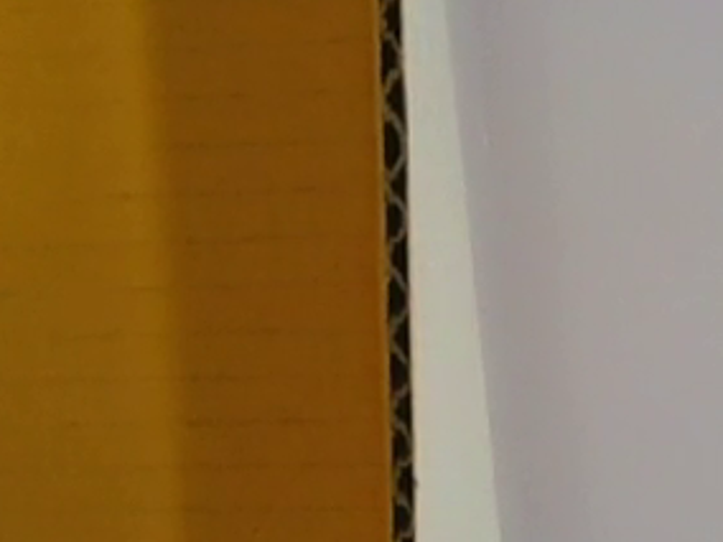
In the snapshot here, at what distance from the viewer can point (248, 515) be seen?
0.395 feet

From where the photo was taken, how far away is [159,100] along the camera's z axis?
11.9 centimetres

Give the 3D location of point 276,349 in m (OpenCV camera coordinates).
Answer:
(-0.010, 0.010, 0.119)

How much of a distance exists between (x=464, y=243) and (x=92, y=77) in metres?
0.377

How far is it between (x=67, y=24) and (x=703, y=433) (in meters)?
0.407

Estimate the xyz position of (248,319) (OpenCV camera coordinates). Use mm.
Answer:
(-13, 6, 119)

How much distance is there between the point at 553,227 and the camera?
1.570 ft

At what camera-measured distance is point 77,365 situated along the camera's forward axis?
121 mm

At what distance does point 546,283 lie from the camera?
48.2cm

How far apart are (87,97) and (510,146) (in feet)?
1.247

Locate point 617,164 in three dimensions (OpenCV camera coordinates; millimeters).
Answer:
(119, -49, 464)

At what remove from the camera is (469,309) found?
1.605ft

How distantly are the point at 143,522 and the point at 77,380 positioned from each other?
0.063ft

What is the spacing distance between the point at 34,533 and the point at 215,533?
2.3 centimetres

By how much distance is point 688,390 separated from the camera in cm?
46.1

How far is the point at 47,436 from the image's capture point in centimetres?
12.2

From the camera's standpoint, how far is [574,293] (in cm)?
47.7
